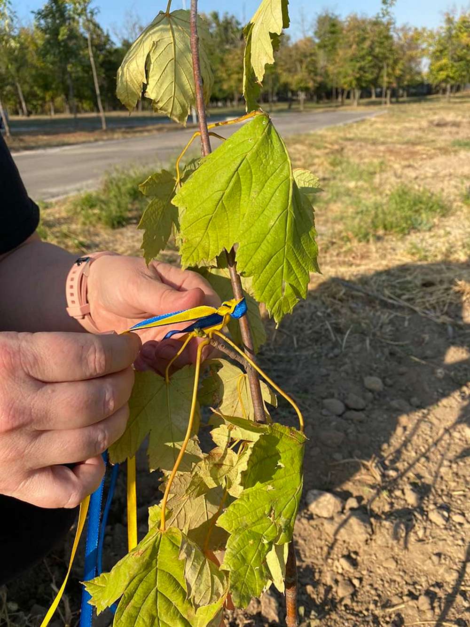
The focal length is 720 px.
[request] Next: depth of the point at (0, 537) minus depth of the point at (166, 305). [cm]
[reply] 9.1
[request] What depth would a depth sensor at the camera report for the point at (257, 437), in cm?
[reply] 46.0
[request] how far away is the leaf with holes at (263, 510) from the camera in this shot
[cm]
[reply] 45.5
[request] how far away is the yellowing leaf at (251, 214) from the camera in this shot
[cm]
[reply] 43.4
